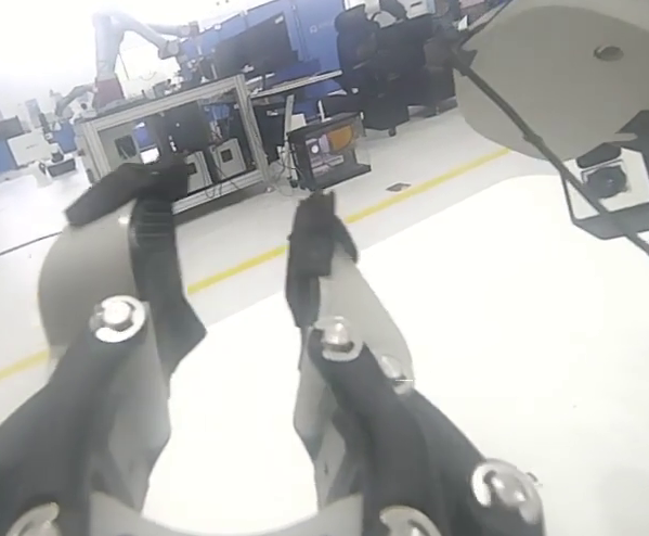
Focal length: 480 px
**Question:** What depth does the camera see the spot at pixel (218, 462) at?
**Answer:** 41.7 cm

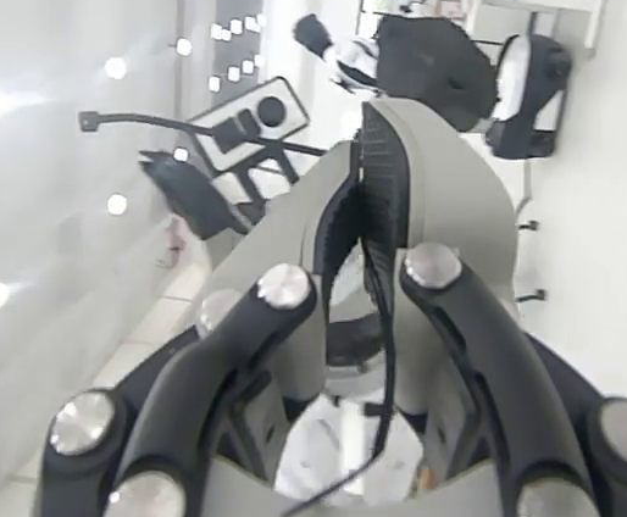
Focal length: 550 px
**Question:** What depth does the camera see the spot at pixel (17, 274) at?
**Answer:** 568.4 cm

